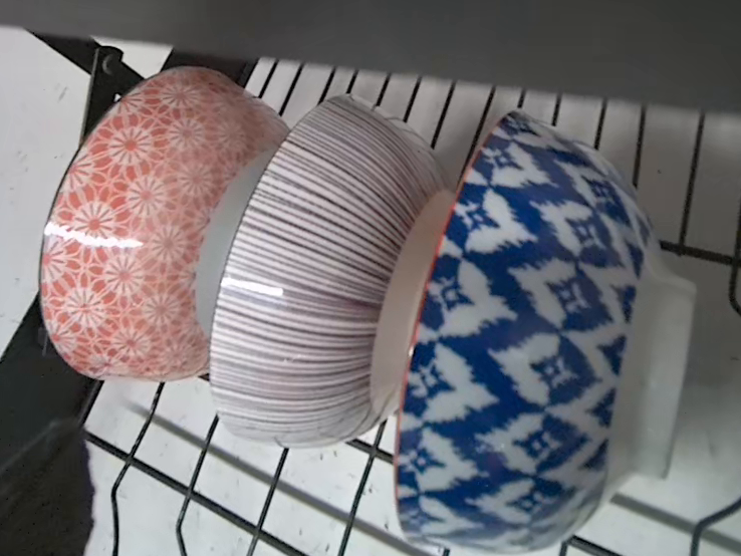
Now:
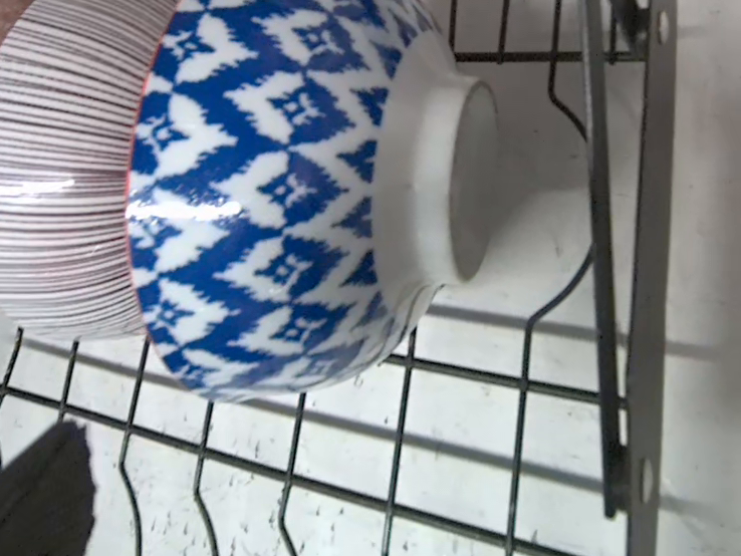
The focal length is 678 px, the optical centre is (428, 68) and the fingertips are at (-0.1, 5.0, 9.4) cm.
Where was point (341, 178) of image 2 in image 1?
[597, 368]
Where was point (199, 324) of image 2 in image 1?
[446, 477]
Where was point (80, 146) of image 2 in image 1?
[326, 269]
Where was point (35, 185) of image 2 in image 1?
[282, 297]
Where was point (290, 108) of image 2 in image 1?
[564, 296]
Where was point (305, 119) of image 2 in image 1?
[576, 308]
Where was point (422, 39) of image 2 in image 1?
[650, 237]
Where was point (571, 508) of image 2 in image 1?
out of view
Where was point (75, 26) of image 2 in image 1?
[334, 158]
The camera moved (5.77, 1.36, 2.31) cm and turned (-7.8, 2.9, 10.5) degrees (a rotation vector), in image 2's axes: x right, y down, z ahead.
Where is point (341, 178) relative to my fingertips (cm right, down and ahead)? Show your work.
Match in image 1: (597, 368)
Lens distortion: small
Corrected for the turn = (597, 368) rotated by (7.8, -2.9, -10.5) degrees = (595, 231)
Parallax in x = 595 - 341 = 254 px
Pixels from centre = 595 - 428 = 167 px
Depth = (focal length × move right - pixels from centre × move ahead) / parallax = (678 × 5.77 - 167 × 2.31) / 254 = (3912.06 - 385.77) / 254 = 3526.29 / 254 = 13.9 cm
Right of the camera ≈ -1.8 cm
Down from the camera ≈ 2.1 cm
From the fingertips = (right, down, depth) - fingertips = (-1.8, 2.1, 13.9) - (-0.1, 5.0, 9.4) = (-1.7, -2.9, 4.5) cm
Between the fingers? no
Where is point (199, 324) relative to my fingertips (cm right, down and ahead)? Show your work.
Match in image 1: (446, 477)
Lens distortion: small
Corrected for the turn = (446, 477) rotated by (7.8, -2.9, -10.5) degrees = (473, 353)
Parallax in x = 473 - 199 = 274 px
Pixels from centre = 473 - 428 = 45 px
Depth = (focal length × move right - pixels from centre × move ahead) / parallax = (678 × 5.77 - 45 × 2.31) / 274 = (3912.06 - 103.95) / 274 = 3808.11 / 274 = 13.9 cm
Right of the camera ≈ -4.7 cm
Down from the camera ≈ 4.9 cm
From the fingertips = (right, down, depth) - fingertips = (-4.7, 4.9, 13.9) - (-0.1, 5.0, 9.4) = (-4.6, -0.1, 4.5) cm
Between the fingers? no
